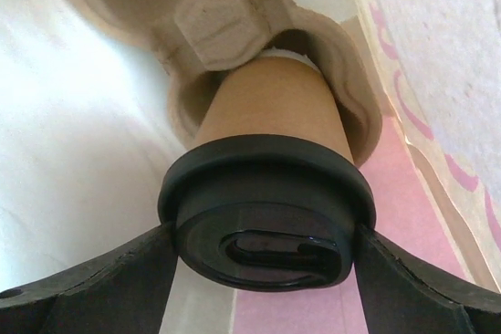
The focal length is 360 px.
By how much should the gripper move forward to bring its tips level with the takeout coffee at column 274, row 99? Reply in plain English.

That'd be 1.6 inches.

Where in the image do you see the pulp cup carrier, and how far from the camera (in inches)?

column 217, row 19, 6.7 inches

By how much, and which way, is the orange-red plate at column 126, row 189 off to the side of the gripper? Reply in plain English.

I can't see the orange-red plate here.

